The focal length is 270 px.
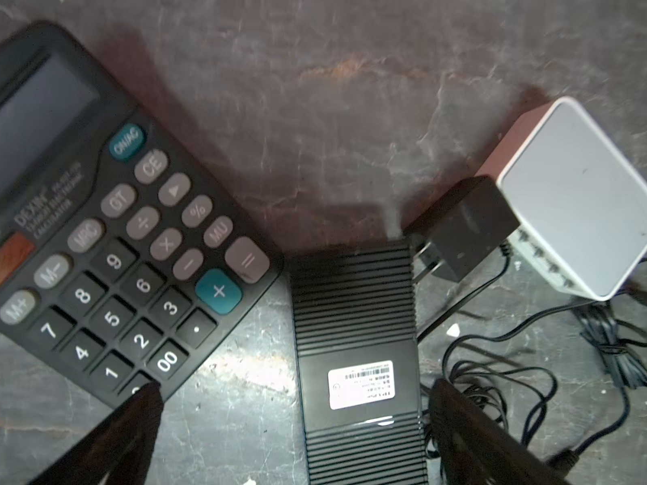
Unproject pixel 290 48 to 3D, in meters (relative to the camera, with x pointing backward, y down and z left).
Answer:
(-0.157, -0.105, 0.020)

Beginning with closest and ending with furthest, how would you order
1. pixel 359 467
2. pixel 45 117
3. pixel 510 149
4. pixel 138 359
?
pixel 45 117
pixel 138 359
pixel 359 467
pixel 510 149

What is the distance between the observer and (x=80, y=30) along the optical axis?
132mm

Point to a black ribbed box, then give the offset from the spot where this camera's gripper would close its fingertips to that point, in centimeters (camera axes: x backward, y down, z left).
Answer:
(359,319), offset (-5.4, -1.2, -2.9)

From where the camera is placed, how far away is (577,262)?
17.9cm

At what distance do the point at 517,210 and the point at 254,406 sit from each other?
187mm

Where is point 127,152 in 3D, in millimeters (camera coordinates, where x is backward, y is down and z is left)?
(-117, -39, 91)

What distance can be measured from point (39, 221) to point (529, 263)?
281 mm

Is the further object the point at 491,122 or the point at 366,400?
the point at 491,122

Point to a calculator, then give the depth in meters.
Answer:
(78, 235), 0.114 meters

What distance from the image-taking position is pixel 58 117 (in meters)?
0.105

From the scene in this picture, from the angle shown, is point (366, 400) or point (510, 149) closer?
point (366, 400)

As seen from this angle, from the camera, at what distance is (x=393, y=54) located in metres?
0.170

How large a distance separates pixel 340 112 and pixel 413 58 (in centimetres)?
5.6

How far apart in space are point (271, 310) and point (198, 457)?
0.094 metres

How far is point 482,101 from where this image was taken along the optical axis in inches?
7.26

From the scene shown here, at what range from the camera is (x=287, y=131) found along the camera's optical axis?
0.159 meters

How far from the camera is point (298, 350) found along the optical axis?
14.2cm

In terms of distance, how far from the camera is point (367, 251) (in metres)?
0.145
